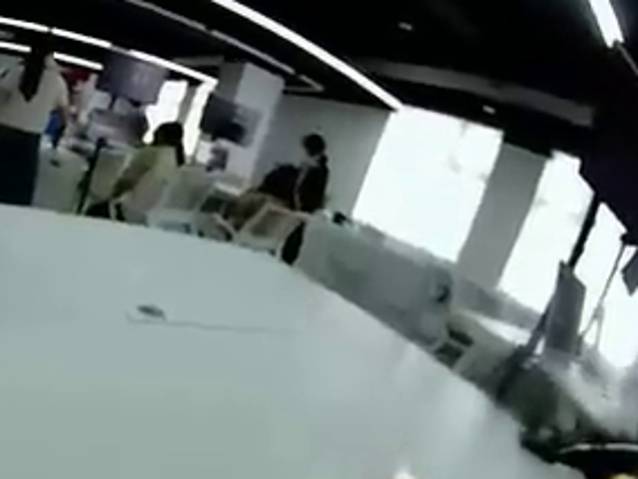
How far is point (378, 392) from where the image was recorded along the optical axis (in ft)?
2.263

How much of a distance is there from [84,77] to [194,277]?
6.123 metres

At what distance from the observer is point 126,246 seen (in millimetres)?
919

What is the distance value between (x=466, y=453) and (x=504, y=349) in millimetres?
1782

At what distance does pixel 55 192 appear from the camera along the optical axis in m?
2.829

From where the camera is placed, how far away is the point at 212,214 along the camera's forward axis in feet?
10.992

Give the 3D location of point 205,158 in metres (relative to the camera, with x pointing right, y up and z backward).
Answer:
(-0.911, 0.695, -3.898)

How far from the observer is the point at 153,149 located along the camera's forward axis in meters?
2.801

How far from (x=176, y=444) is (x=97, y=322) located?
0.230 m

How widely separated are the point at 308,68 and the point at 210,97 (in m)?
3.036

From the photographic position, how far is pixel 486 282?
193.83 inches

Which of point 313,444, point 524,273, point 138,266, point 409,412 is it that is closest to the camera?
point 313,444

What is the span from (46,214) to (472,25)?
375.3 cm

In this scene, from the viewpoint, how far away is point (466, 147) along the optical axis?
5.408 m

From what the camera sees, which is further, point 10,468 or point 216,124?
point 216,124

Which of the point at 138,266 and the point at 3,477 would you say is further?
the point at 138,266

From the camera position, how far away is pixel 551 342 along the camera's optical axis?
1033mm

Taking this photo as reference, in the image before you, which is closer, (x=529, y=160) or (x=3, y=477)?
(x=3, y=477)

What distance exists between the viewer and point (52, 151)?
273.8 cm

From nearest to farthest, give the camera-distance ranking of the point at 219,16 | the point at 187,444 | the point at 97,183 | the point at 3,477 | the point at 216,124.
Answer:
the point at 3,477
the point at 187,444
the point at 97,183
the point at 216,124
the point at 219,16

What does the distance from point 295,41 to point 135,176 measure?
2622 millimetres

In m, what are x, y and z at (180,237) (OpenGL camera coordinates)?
(-0.364, 0.010, -1.235)

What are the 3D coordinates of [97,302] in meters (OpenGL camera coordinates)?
(-0.292, -0.078, -0.580)
